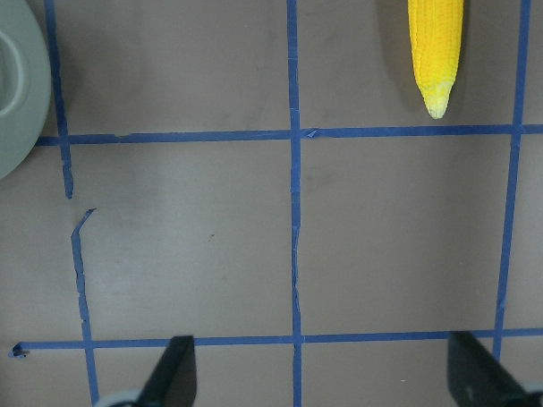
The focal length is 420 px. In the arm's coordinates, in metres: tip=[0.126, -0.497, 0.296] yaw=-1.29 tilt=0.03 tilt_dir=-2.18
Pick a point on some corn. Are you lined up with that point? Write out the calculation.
Corn: pixel (435, 41)
Where the gripper would land: (295, 211)
Offset right in the picture ~ 0.131 m
Offset up in the picture ~ 0.165 m
Picture right, in the arm's axes = (cos(yaw), sin(yaw)) = (cos(-1.29), sin(-1.29)) = (0.277, -0.961)
Picture up, in the arm's axes = (-sin(yaw), cos(yaw)) = (0.961, 0.277)
Move = offset right * picture right + offset up * picture up = 0.131 * (0.277, -0.961) + 0.165 * (0.961, 0.277) = (0.195, -0.080) m
Goal = tip + move = (0.126, -0.497) + (0.195, -0.080) = (0.321, -0.577) m
Distance to move = sqrt(0.195**2 + (-0.080)**2) = 0.211 m
Lined up (within 0.02 m)? 0.211 >= 0.02, so no
